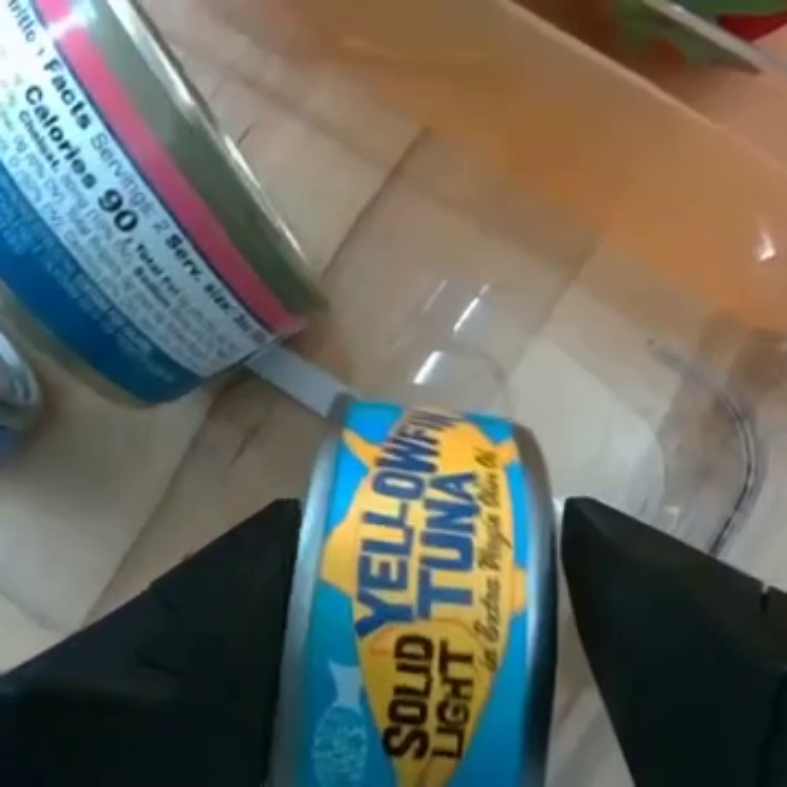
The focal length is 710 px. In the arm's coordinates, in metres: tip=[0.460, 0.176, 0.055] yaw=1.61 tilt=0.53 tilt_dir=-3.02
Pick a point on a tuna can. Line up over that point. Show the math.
Tuna can: pixel (418, 667)
Spot straight below the gripper: (438, 523)
Gap right in the picture ≈ -0.003 m
Gap up in the picture ≈ -0.017 m
Picture right, in the arm's axes = (cos(yaw), sin(yaw)) = (cos(1.61), sin(1.61)) = (-0.039, 0.999)
Picture up, in the arm's axes = (-sin(yaw), cos(yaw)) = (-0.999, -0.039)
Move = gap right * picture right + gap up * picture up = -0.003 * (-0.039, 0.999) + (-0.017) * (-0.999, -0.039) = (0.017, -0.002) m
Goal = tip + move = (0.460, 0.176) + (0.017, -0.002) = (0.477, 0.174) m
Distance to move = sqrt(0.017^2 + (-0.002)^2) = 0.017 m
Lined up before moving (within 0.02 m)? 0.017 < 0.02, so yes
